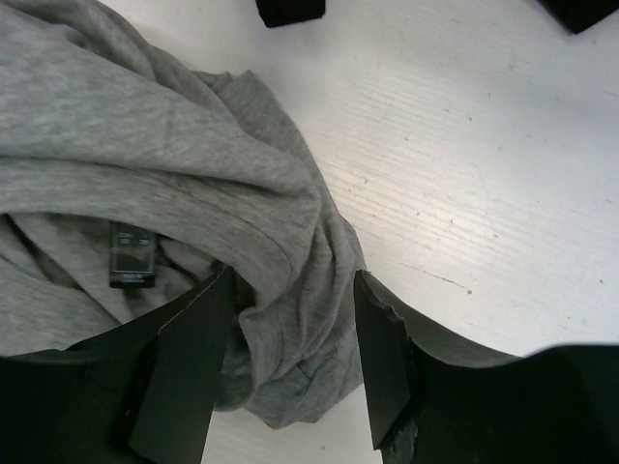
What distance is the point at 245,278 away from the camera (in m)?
0.14

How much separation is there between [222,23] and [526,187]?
7.97 inches

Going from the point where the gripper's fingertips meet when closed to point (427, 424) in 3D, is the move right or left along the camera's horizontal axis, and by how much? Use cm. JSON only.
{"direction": "right", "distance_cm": 2.6}

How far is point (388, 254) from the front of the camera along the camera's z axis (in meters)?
0.22

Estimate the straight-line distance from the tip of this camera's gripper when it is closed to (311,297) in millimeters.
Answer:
24

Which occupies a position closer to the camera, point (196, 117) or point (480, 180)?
point (196, 117)

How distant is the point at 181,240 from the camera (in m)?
0.14

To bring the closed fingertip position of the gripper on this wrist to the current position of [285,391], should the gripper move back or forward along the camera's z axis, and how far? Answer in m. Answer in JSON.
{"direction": "forward", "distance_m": 0.041}

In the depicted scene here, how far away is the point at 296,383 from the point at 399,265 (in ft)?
0.28

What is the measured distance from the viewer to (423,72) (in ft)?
0.72

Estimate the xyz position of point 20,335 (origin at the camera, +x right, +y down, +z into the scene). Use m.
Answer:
(-0.107, 0.036, 0.139)

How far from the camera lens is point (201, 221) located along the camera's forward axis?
13.7 centimetres

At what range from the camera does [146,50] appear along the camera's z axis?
0.580 feet

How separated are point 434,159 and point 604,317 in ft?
0.42

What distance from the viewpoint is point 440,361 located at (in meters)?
0.06

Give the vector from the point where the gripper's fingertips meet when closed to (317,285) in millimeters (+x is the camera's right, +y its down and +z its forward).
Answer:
(10, 5, 21)

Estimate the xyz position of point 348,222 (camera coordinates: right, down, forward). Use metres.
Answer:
(0.022, -0.008, 0.212)

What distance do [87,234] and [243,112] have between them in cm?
10.2

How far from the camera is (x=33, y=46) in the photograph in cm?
11.2

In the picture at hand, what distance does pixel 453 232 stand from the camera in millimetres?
215

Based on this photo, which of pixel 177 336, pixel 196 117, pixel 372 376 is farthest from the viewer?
pixel 196 117

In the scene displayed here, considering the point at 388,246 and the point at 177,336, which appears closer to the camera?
the point at 177,336

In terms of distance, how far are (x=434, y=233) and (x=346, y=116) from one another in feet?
0.28

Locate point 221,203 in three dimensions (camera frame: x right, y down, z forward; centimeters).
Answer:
(-3.3, -1.3, 14.1)

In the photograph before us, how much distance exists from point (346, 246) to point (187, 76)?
0.365 ft

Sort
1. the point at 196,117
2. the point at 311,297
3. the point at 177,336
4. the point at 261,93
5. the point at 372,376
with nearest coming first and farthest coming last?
the point at 177,336 < the point at 372,376 < the point at 196,117 < the point at 311,297 < the point at 261,93

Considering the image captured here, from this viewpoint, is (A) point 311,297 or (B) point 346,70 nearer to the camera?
(A) point 311,297
